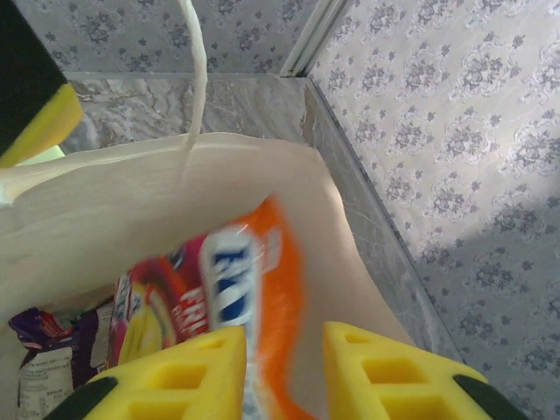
Depth order question: does the spot at (56, 38) come after the spot at (176, 289) going away from the camera? (yes/no)
Yes
Depth of the spot at (474, 134) from the viewer, in m?
Approximately 0.441 m
Range to the spot at (298, 159), in m?
Approximately 0.174 m
Between the spot at (455, 14) and the spot at (64, 120), what's closest to the camera?
The spot at (64, 120)
I'd like the distance from the camera to the spot at (87, 182). Report lengths in m.
Approximately 0.157 m
Measure how far the spot at (474, 134) and the spot at (56, 38) are from each other. Report lengths in m.
Approximately 0.564 m
